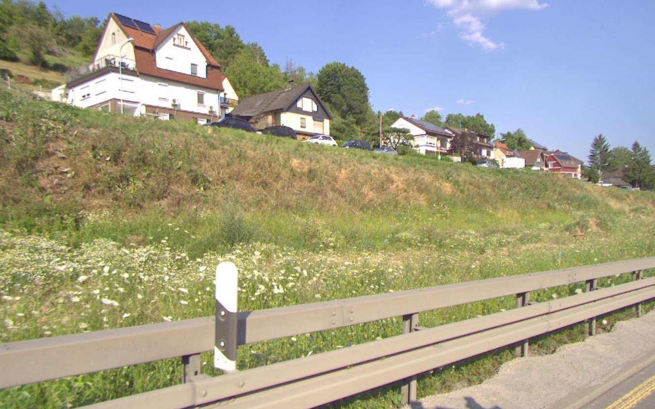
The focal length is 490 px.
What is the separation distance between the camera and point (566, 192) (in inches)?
2122

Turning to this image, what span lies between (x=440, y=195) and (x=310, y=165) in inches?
510

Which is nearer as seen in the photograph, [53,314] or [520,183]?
[53,314]

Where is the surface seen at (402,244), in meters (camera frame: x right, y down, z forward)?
(3.00, 1.57, 19.66)

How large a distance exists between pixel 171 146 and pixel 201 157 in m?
1.32

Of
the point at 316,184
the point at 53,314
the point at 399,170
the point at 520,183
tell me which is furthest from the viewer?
the point at 520,183

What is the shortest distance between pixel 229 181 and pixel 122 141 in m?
4.58

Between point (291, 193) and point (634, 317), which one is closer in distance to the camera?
point (634, 317)

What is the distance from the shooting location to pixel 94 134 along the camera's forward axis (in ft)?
52.5

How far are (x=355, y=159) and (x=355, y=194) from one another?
26.0 feet

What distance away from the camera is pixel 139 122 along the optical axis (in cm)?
2195

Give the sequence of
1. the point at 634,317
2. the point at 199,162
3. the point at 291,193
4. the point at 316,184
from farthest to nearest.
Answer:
the point at 316,184
the point at 291,193
the point at 199,162
the point at 634,317

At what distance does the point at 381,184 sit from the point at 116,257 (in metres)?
24.0

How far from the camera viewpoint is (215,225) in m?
14.1

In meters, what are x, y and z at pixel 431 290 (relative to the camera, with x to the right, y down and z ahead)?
(1.74, 1.39, 8.23)

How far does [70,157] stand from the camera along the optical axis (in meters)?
15.0

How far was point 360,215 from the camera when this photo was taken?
24975 millimetres

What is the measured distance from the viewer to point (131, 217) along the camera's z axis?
487 inches

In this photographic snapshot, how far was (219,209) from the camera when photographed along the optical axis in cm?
1512

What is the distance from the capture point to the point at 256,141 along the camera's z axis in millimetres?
28050

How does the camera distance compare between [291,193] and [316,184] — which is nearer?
[291,193]

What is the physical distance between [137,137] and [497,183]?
37.3m

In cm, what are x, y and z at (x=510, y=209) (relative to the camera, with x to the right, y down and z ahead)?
(1479, 41, 4015)
